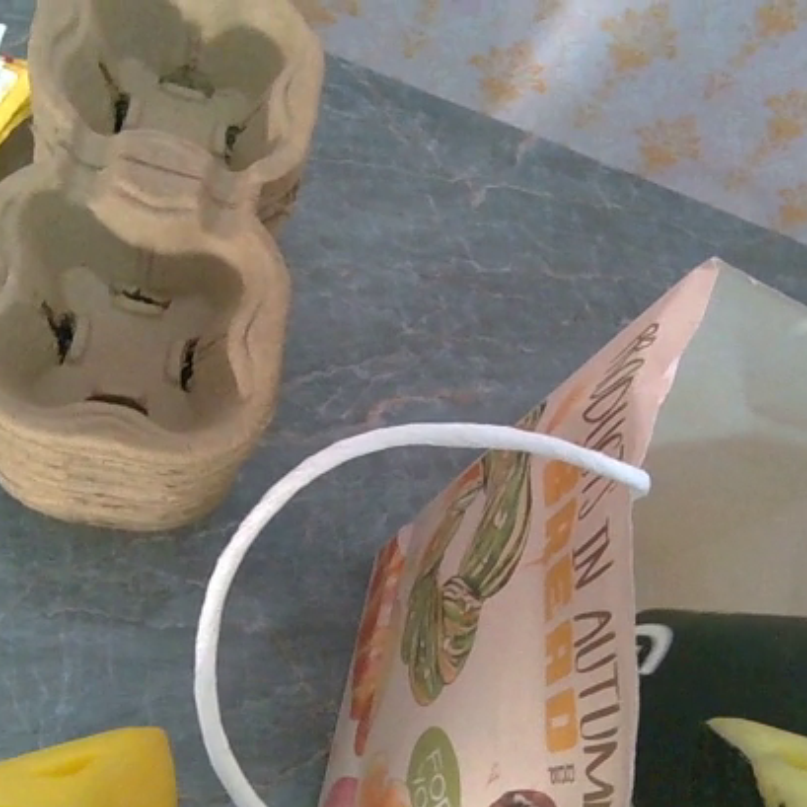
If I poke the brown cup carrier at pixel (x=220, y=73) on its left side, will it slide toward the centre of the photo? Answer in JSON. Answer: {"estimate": "yes"}
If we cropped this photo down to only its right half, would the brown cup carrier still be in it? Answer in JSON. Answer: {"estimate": "no"}
